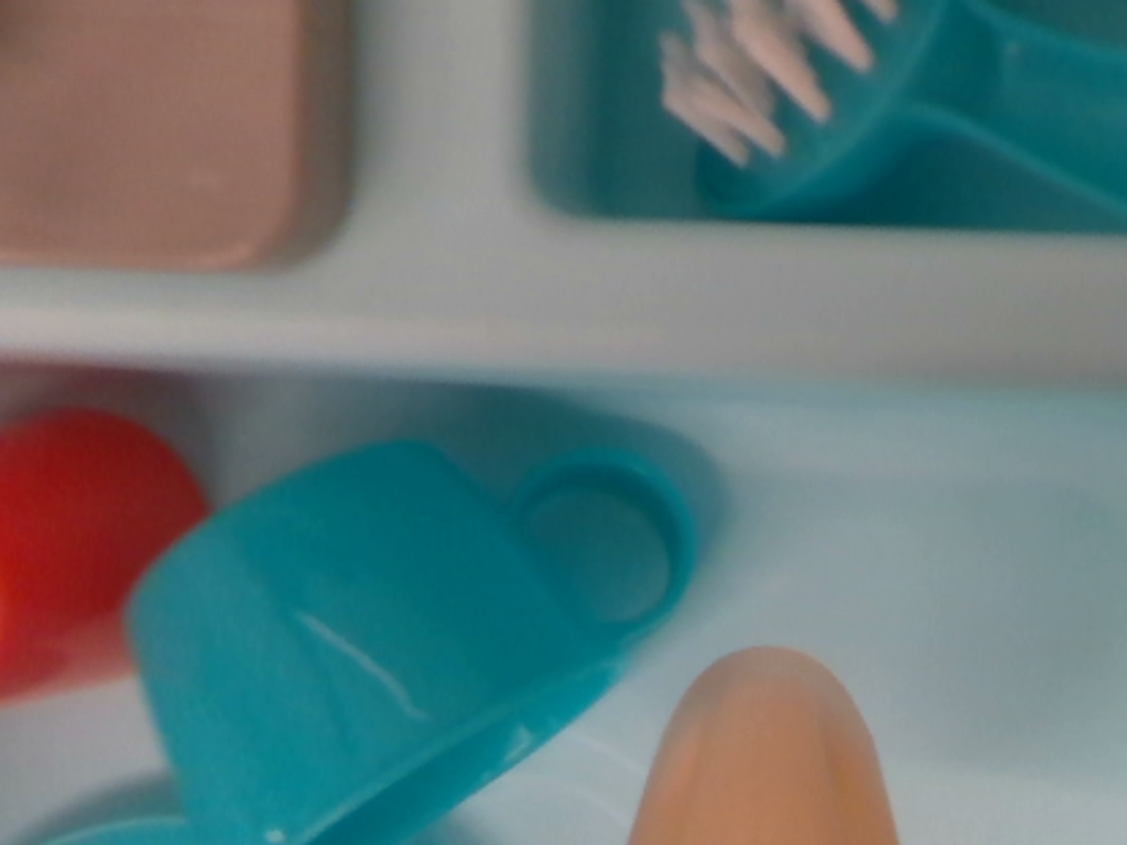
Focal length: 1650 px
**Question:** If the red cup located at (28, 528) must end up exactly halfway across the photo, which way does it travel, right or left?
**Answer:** right

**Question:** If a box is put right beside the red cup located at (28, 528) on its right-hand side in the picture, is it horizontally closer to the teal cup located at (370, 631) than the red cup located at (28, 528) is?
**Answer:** yes

